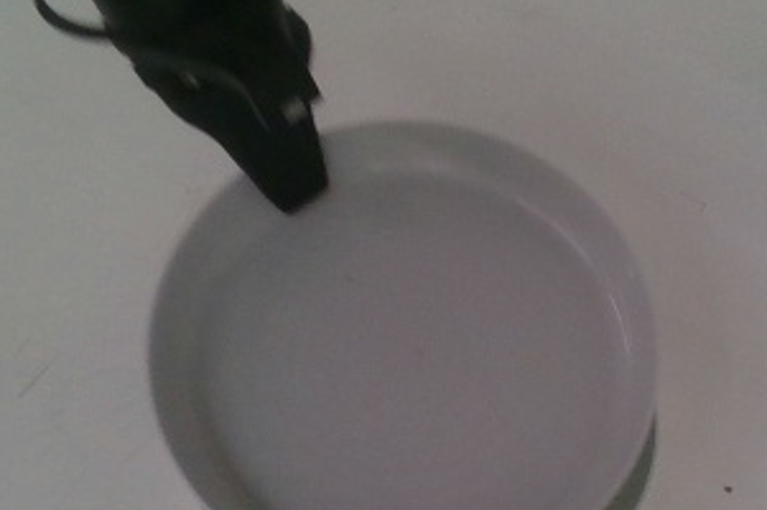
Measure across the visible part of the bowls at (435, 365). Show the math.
Real span ≈ 19.5 cm
Opposite edges: (197, 496), (632, 257)
Span in pixels = √((632 − 197)² + (496 − 257)²) = 496 px
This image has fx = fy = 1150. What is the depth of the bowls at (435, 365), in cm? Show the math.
Depth = focal length × real span ÷ span in pixels = 1150 × 19.5 ÷ 496 = 45.2 cm
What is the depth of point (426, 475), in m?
0.450
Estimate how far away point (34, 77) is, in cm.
61.0
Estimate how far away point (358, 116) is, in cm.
57.2
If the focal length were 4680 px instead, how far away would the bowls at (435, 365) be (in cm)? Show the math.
Depth = focal length × real span ÷ span in pixels = 4680 × 19.5 ÷ 496 = 184.0 cm
